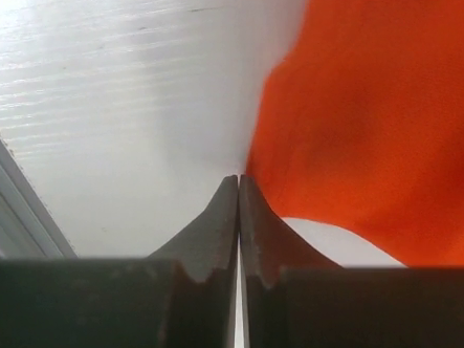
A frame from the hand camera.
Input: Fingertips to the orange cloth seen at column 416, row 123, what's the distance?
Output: 6.8 centimeters
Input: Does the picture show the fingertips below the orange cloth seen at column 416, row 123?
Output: yes
